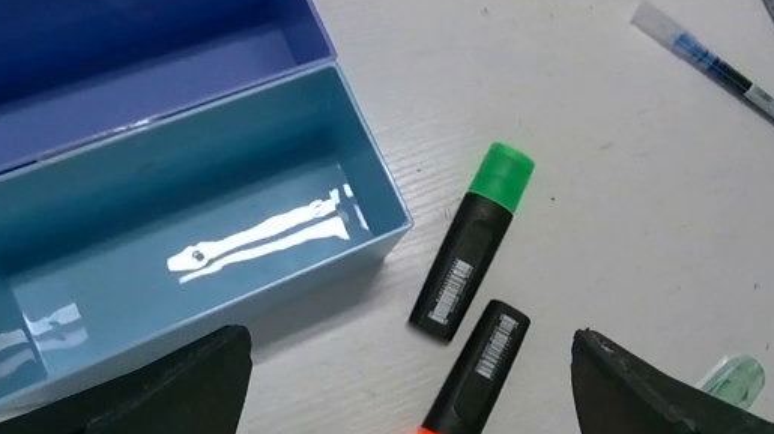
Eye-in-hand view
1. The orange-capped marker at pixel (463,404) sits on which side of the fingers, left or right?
Right.
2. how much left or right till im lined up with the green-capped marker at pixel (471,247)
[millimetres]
25 mm to the right.
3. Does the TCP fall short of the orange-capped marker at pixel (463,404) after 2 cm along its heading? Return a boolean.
True
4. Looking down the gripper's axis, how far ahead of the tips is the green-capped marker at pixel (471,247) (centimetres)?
11.5 cm.
